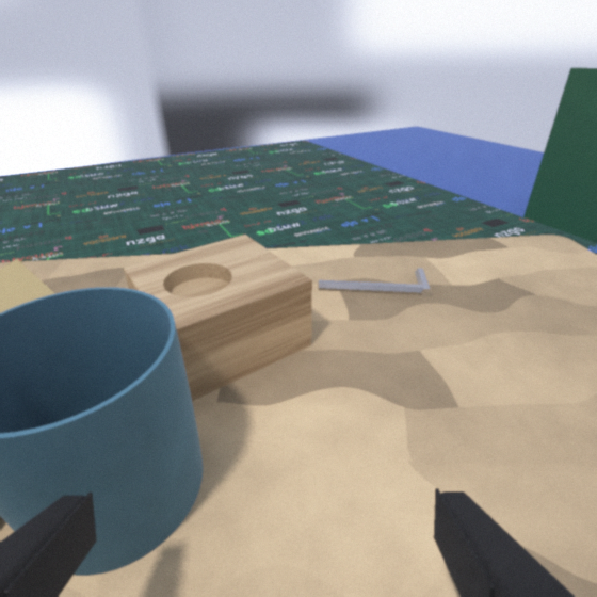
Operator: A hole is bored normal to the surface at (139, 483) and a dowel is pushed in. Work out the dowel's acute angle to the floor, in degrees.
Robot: 1
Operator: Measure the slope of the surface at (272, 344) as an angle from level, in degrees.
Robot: 90
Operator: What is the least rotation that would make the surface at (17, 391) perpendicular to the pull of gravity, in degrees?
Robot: 90
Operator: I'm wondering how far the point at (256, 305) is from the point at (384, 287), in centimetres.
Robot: 11.8
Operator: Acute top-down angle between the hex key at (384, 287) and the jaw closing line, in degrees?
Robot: 6
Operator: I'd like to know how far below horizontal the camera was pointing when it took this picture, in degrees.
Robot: 33
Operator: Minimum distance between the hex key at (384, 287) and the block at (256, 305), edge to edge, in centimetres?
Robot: 4.0
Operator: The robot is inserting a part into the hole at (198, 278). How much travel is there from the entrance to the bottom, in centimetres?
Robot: 1.0
